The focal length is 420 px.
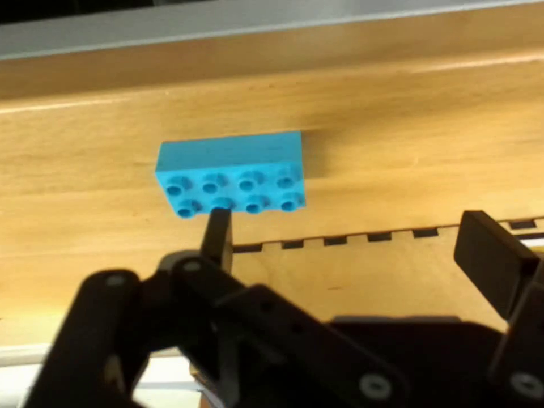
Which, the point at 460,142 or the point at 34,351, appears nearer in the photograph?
the point at 460,142

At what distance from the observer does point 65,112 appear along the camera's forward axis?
18.9cm

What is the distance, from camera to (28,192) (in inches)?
9.19

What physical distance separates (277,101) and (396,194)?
9.2cm

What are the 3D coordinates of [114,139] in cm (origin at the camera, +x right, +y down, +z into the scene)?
(-7.7, -3.1, 20.2)

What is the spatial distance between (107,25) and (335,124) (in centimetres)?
13.2

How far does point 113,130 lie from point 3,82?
58 millimetres

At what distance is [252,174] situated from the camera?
182 millimetres

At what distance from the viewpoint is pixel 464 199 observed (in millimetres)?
236

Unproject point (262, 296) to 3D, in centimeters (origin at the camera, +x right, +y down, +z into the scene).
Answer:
(-0.2, 2.1, 9.2)

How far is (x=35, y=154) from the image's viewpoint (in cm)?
21.0

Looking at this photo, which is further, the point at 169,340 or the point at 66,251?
the point at 66,251

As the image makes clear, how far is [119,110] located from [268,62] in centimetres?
7.1

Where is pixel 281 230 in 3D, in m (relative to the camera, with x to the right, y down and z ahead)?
(0.006, 0.017, 0.262)

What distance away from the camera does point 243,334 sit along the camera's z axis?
89 mm

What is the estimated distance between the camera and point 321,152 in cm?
20.8

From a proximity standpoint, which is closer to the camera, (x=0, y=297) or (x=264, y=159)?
(x=264, y=159)

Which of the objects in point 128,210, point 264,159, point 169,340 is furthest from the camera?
point 128,210

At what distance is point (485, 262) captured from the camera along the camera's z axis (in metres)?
0.142

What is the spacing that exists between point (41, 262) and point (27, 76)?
0.477ft

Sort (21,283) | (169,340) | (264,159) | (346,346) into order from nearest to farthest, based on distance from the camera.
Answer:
1. (346,346)
2. (169,340)
3. (264,159)
4. (21,283)

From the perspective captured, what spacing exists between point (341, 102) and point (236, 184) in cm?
5.9

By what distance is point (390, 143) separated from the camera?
7.99 inches
